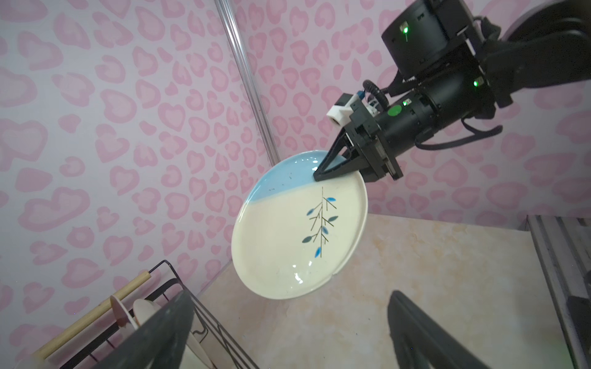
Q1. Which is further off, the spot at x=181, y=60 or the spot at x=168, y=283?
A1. the spot at x=181, y=60

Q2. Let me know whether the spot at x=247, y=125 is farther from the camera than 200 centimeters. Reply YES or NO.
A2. NO

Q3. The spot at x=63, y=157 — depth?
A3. 42.6 centimeters

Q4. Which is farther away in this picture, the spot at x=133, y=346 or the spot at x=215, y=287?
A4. the spot at x=215, y=287

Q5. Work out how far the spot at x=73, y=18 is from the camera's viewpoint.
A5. 43.7 centimeters

